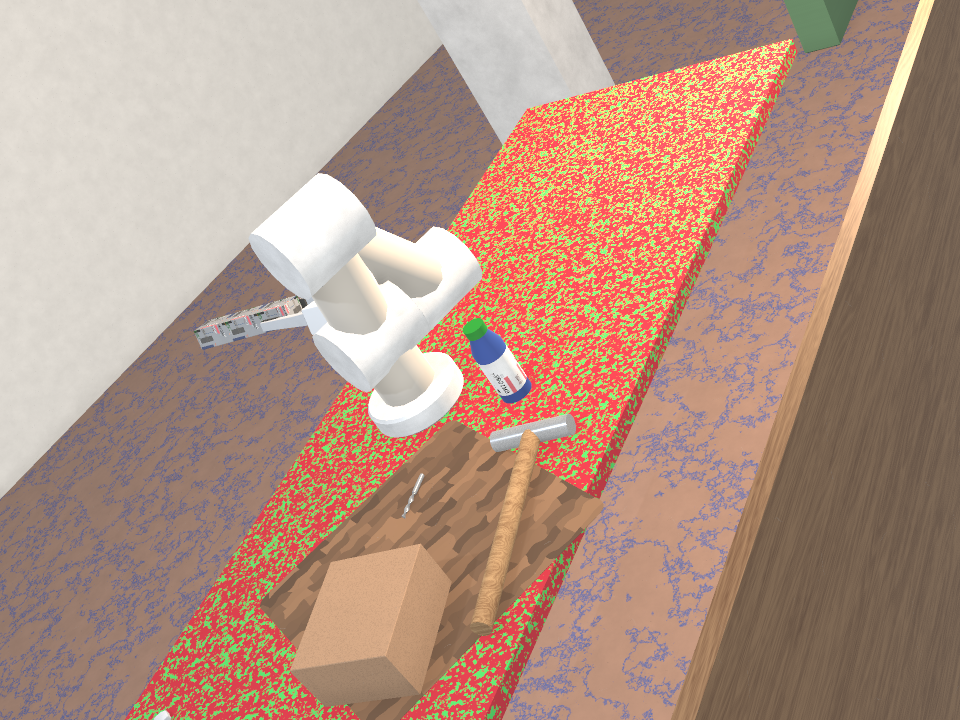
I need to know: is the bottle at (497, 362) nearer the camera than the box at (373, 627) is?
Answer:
no
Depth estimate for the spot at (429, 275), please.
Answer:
About 166 cm from the camera.
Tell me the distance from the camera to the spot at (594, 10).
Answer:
It's roughly 484 cm from the lens.
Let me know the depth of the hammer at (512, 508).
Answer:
I'd say 136 cm.
